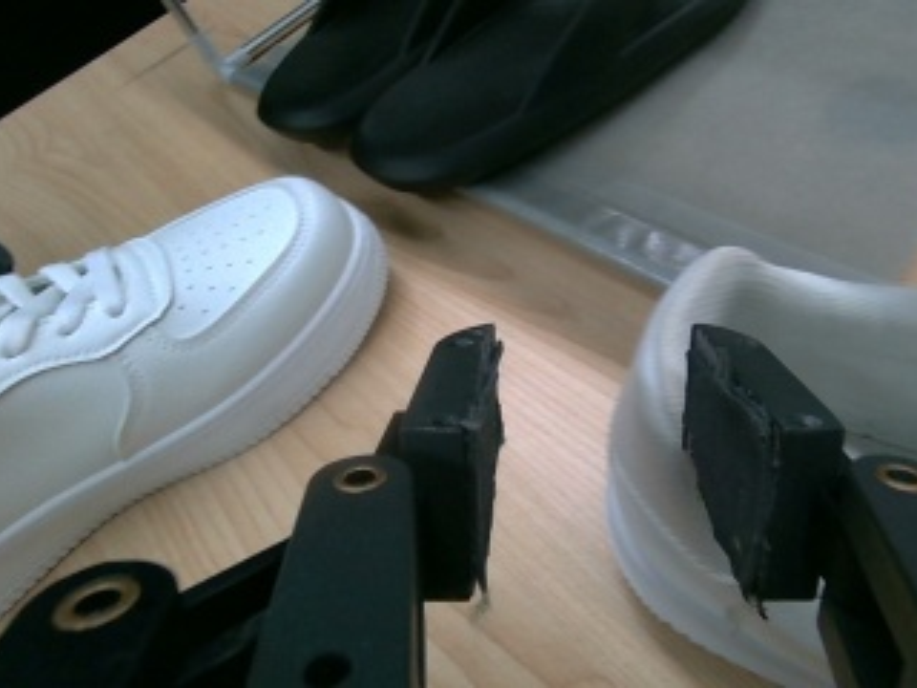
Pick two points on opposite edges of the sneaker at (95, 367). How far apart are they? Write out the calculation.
Real size ≈ 9.0 cm
Opposite edges: (31, 278), (175, 477)
Size in pixels = √((175 - 31)² + (477 - 278)²) = 246 px
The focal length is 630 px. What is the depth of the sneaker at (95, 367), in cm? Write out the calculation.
Depth = focal length × real size / size in pixels = 630 × 9.0 / 246 = 23.0 cm
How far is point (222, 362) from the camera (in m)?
0.230
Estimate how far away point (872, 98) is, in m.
0.286
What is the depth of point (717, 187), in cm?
27.5
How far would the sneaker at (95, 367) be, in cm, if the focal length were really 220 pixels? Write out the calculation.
Depth = focal length × real size / size in pixels = 220 × 9.0 / 246 = 8.0 cm
